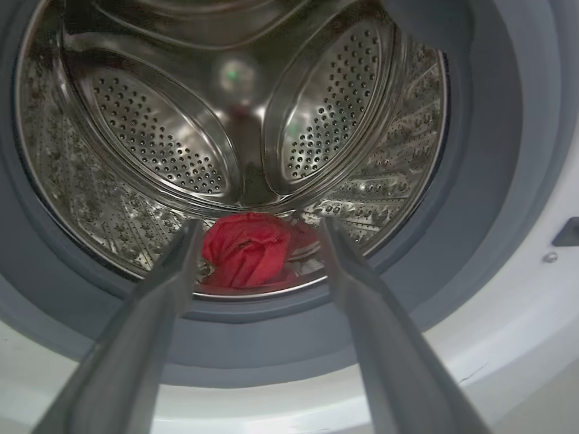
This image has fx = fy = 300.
> In terms of depth, which comes first from the camera: the point at (514, 155) or the steel drum located at (155, 138)? Reply in plain English.
The point at (514, 155) is nearer.
> Need depth of the point at (374, 152) from the camera. Reply in plain English.
Estimated at 530 millimetres.
> Is the point at (234, 182) farther from the camera than the point at (555, 220)? Reply YES or NO.
YES
> Range to the point at (271, 342)? Reply in plain English.
About 268 millimetres.
> Tell me whether the point at (478, 113) is closer to the camera than the point at (81, 92). Reply YES or NO.
YES
